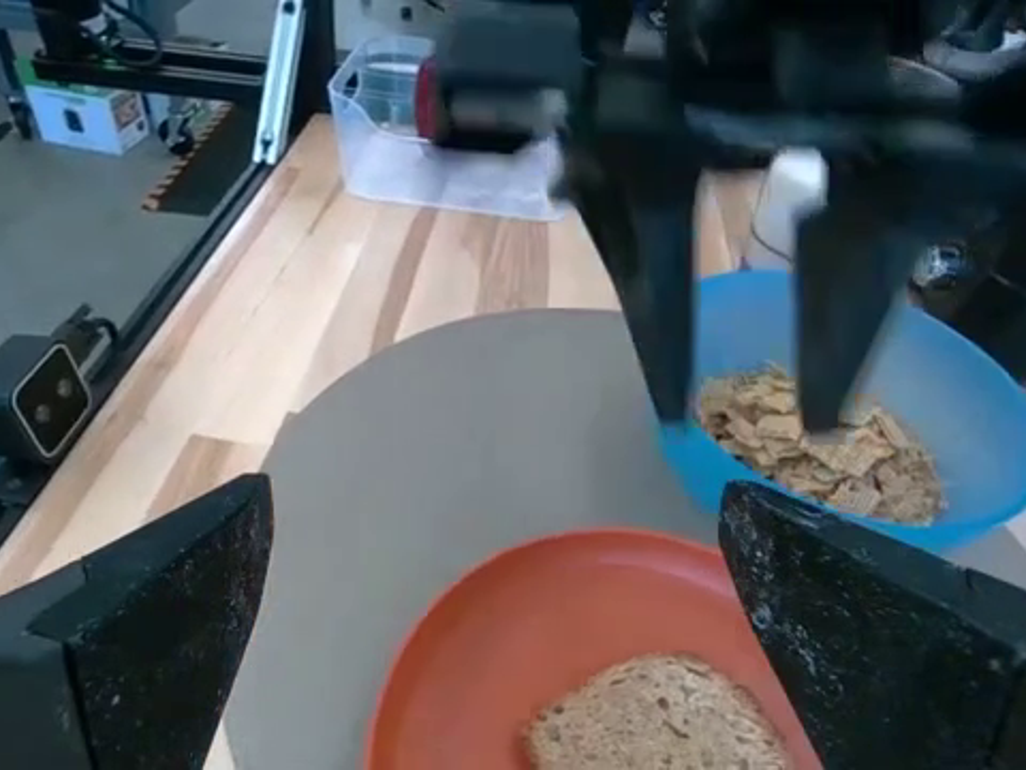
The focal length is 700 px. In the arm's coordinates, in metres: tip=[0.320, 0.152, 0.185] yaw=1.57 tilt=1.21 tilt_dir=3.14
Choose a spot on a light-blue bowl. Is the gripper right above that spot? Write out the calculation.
Light-blue bowl: pixel (973, 418)
Spot straight below the gripper: below the picture
Offset right in the picture ≈ 0.250 m
Offset up in the picture ≈ 0.173 m
Picture right, in the arm's axes = (cos(yaw), sin(yaw)) = (cos(1.57), sin(1.57)) = (0.001, 1.000)
Picture up, in the arm's axes = (-sin(yaw), cos(yaw)) = (-1.000, 0.001)
Move = offset right · picture right + offset up · picture up = 0.250 · (0.001, 1.000) + 0.173 · (-1.000, 0.001) = (-0.173, 0.250) m
Target = tip + move = (0.320, 0.152) + (-0.173, 0.250) = (0.147, 0.402) m
Distance to move = √((-0.173)² + 0.250²) = 0.304 m
Lined up (within 0.02 m)? 0.304 ≥ 0.02, so no
